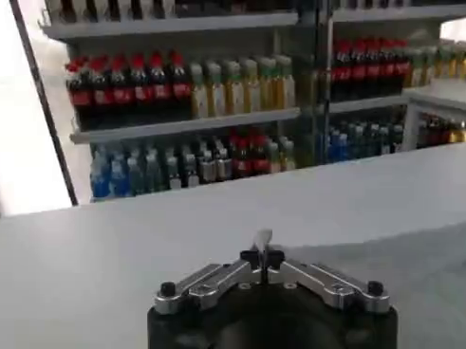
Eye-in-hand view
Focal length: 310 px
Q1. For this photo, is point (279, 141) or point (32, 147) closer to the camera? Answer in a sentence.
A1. For point (279, 141) versus point (32, 147), closer to the camera is point (279, 141).

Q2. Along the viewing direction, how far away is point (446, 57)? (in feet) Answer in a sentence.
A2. Seen from the camera, point (446, 57) lies at a depth of 5 feet.

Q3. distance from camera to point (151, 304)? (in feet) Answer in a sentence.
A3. Point (151, 304) is at a depth of 1 foot.

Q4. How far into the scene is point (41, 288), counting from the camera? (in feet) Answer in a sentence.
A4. As far as I can tell, point (41, 288) is 1 foot from the camera.

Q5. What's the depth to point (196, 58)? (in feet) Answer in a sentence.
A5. The depth of point (196, 58) is 5 feet.

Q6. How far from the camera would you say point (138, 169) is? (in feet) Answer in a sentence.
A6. From the lens, point (138, 169) is about 4 feet away.

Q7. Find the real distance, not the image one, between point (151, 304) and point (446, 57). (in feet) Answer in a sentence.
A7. The estimated distance from point (446, 57) to point (151, 304) is 5 feet.

